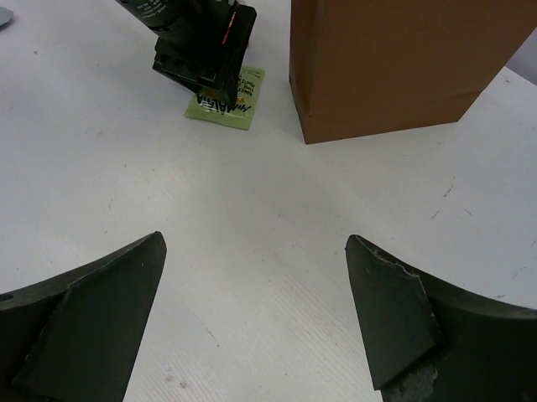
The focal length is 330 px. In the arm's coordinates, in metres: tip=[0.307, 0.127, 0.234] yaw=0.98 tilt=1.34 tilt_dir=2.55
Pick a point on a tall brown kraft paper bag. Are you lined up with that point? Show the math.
Tall brown kraft paper bag: pixel (381, 66)
Going straight down, the gripper lands at: (262, 311)
Gap right in the image ~ 0.115 m
Gap up in the image ~ 0.213 m
Image right, in the arm's axes = (cos(yaw), sin(yaw)) = (cos(0.98), sin(0.98)) = (0.557, 0.830)
Image up, in the arm's axes = (-sin(yaw), cos(yaw)) = (-0.830, 0.557)
Move = gap right * image right + gap up * image up = 0.115 * (0.557, 0.830) + 0.213 * (-0.830, 0.557) = (-0.113, 0.214) m
Target = tip + move = (0.307, 0.127) + (-0.113, 0.214) = (0.194, 0.341) m
Length of the move = sqrt((-0.113)**2 + 0.214**2) = 0.242 m
Lined up (within 0.02 m)? 0.242 >= 0.02, so no
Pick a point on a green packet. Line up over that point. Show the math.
Green packet: pixel (205, 106)
Going straight down, the gripper lands at: (262, 311)
Gap right in the image ~ -0.080 m
Gap up in the image ~ 0.261 m
Image right, in the arm's axes = (cos(yaw), sin(yaw)) = (cos(0.98), sin(0.98)) = (0.557, 0.830)
Image up, in the arm's axes = (-sin(yaw), cos(yaw)) = (-0.830, 0.557)
Move = gap right * image right + gap up * image up = -0.080 * (0.557, 0.830) + 0.261 * (-0.830, 0.557) = (-0.261, 0.079) m
Target = tip + move = (0.307, 0.127) + (-0.261, 0.079) = (0.046, 0.206) m
Length of the move = sqrt((-0.261)**2 + 0.079**2) = 0.273 m
Already lined up (within 0.02 m)? 0.273 >= 0.02, so no
